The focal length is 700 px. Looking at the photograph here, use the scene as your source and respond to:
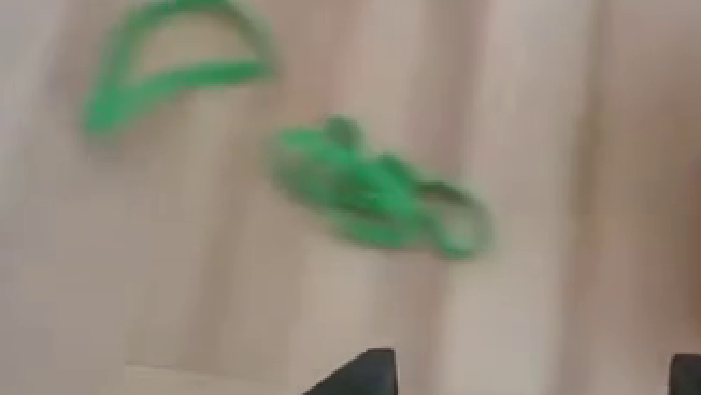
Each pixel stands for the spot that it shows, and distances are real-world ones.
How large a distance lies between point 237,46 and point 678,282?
17.1 centimetres

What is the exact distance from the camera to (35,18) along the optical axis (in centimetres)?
24.9

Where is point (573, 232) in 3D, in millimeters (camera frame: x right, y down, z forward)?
(76, 12, 230)

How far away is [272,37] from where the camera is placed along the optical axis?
25.2cm

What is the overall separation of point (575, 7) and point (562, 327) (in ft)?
0.413

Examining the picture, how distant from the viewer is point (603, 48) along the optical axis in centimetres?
25.8

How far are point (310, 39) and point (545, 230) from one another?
0.343ft

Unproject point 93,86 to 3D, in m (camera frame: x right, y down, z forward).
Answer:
(-0.079, -0.034, 0.240)

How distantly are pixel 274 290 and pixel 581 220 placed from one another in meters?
0.106

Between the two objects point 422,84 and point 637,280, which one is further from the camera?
point 422,84

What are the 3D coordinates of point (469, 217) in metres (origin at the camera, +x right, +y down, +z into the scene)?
(0.040, 0.007, 0.231)

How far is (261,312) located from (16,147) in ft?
0.295

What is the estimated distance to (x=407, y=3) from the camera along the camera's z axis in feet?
0.854

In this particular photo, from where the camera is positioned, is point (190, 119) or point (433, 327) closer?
point (433, 327)

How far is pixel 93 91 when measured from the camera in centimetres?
23.8

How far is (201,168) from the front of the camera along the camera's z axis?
233 millimetres

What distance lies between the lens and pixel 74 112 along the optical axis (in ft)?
0.779

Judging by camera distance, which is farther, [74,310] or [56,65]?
[56,65]

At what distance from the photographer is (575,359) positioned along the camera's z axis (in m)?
0.214

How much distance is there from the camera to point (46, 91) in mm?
240

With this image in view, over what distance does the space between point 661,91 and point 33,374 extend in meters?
0.229
